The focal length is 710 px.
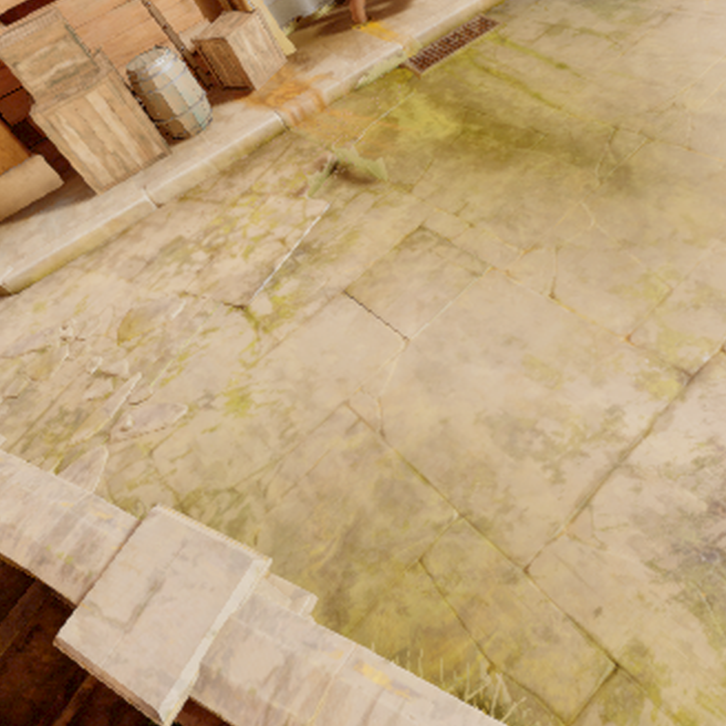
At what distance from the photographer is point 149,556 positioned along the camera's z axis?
289 centimetres

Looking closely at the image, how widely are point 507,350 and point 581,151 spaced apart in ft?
6.34

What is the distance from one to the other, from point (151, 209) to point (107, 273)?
0.82 m

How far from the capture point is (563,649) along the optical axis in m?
3.21

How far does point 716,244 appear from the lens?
13.4ft

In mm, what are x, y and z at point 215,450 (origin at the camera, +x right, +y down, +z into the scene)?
(-895, 512, 4817)

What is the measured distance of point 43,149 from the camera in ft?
26.0

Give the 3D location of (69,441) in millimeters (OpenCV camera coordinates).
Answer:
(-1991, 489, 5415)

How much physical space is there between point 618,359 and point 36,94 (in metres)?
5.99

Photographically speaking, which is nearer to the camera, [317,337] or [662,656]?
[662,656]

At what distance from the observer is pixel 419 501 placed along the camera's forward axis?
156 inches

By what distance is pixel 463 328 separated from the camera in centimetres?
455

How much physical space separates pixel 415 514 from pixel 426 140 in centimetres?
352

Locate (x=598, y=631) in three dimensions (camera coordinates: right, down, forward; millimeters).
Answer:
(1049, 1150, 3181)

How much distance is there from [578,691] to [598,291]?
7.31ft

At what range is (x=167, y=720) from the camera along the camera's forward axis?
8.22 ft

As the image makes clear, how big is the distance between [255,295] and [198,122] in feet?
9.13

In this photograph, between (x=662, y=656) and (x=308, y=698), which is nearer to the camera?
(x=308, y=698)

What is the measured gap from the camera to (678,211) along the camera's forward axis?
14.4 feet

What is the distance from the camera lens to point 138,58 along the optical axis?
7.19 m

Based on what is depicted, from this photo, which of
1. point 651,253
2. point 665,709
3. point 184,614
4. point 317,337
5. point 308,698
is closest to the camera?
point 308,698

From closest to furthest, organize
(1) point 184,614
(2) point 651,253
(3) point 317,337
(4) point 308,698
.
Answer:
(4) point 308,698 → (1) point 184,614 → (2) point 651,253 → (3) point 317,337

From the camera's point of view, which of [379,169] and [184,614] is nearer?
[184,614]
